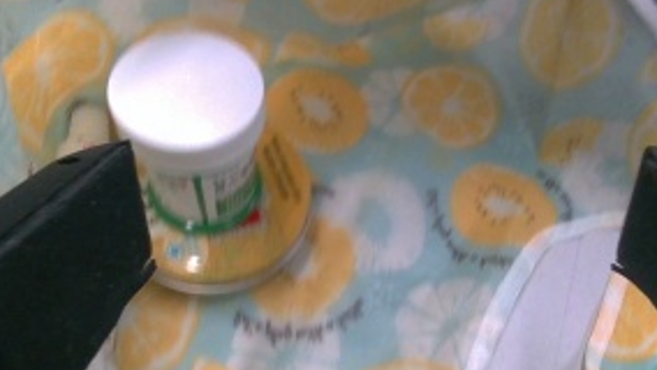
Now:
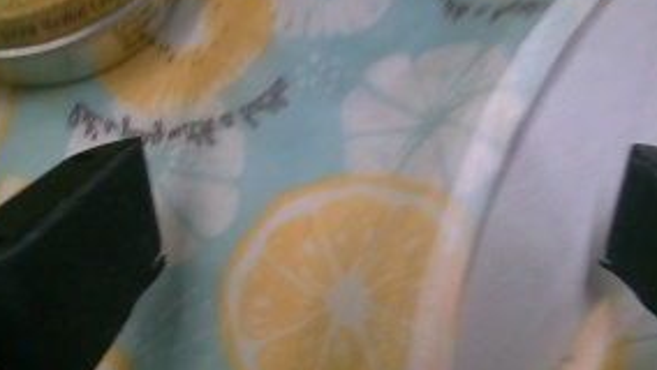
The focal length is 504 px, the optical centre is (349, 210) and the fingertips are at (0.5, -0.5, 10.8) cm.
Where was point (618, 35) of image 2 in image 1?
[552, 277]
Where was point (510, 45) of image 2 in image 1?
[493, 284]
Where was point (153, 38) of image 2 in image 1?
[282, 269]
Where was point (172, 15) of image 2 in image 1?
[294, 255]
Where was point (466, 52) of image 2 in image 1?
[466, 284]
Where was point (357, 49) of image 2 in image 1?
[402, 281]
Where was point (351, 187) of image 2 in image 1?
[404, 367]
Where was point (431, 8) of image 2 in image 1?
[444, 254]
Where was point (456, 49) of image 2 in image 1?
[461, 282]
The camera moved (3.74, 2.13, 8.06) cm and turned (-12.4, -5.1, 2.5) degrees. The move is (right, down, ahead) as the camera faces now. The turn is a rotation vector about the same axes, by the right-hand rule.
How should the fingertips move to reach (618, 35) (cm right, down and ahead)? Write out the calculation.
Same point in image 1: (552, 277)
Lens distortion: small
Without the rotation = (552, 277) rotated by (12.4, 5.1, -2.5) degrees = (606, 158)
Disparity in y = 158 - 35 = 123 px
Pixels from centre = 158 - 210 = -52 px
Depth = (focal length · move down - pixels from centre · move ahead) / disparity = (504 · 2.13 - (-52) · 8.06) / 123 = (1073.52 - (-419.12)) / 123 = 1492.64 / 123 = 12.1 cm
Right of the camera = (x - centre x) · depth / focal length = (618 - 349) · 12.1 / 504 = 6.5 cm
Down from the camera = (y - centre y) · depth / focal length = (35 - 210) · 12.1 / 504 = -4.2 cm
Offset = (right, down, depth) - fingertips = (6.5, -4.2, 12.1) - (0.5, -0.5, 10.8) = (6.0, -3.7, 1.3) cm
Is that point where the fingertips would close? no
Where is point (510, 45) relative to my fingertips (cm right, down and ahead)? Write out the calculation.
Same point in image 1: (493, 284)
Lens distortion: small
Without the rotation = (493, 284) rotated by (12.4, 5.1, -2.5) degrees = (543, 167)
Disparity in y = 167 - 45 = 122 px
Pixels from centre = 167 - 210 = -43 px
Depth = (focal length · move down - pixels from centre · move ahead) / disparity = (504 · 2.13 - (-43) · 8.06) / 122 = (1073.52 - (-346.58)) / 122 = 1420.1 / 122 = 11.6 cm
Right of the camera = (x - centre x) · depth / focal length = (510 - 349) · 11.6 / 504 = 3.7 cm
Down from the camera = (y - centre y) · depth / focal length = (45 - 210) · 11.6 / 504 = -3.8 cm
Offset = (right, down, depth) - fingertips = (3.7, -3.8, 11.6) - (0.5, -0.5, 10.8) = (3.2, -3.3, 0.8) cm
Is that point where the fingertips would close? no
